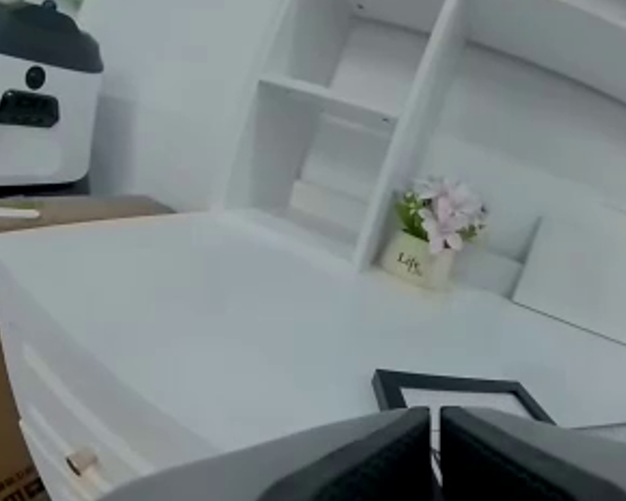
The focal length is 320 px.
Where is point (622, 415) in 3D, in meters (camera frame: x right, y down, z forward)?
(0.338, 0.202, 0.236)

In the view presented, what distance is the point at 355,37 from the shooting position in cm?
67.4

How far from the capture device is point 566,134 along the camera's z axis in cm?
50.6

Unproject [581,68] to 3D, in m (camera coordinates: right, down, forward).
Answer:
(0.473, -0.360, 0.420)

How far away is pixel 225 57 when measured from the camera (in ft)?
2.759

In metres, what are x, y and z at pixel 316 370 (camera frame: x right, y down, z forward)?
(-0.001, 0.096, 0.262)

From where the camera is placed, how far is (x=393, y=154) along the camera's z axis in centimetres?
44.5

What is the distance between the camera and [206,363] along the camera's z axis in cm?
24.1

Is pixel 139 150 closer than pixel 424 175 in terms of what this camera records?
No

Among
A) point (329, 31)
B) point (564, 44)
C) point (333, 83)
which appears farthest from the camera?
point (333, 83)

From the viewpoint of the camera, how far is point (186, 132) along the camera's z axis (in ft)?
3.037

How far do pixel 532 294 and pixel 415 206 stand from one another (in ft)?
1.082

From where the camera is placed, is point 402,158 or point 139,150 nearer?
point 402,158

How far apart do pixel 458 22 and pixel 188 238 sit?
1.731 feet

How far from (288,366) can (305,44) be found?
56.9 cm

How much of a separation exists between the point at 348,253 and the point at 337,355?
0.902 feet

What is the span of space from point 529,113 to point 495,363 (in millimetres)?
529

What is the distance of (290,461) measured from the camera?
7.5cm

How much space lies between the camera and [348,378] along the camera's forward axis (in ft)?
0.847

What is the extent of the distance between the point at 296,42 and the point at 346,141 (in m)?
0.239

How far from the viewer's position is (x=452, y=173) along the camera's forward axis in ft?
2.064

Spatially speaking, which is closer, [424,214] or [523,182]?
[424,214]

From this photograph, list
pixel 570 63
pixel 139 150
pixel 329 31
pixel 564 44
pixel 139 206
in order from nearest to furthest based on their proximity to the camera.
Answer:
pixel 564 44
pixel 570 63
pixel 329 31
pixel 139 206
pixel 139 150
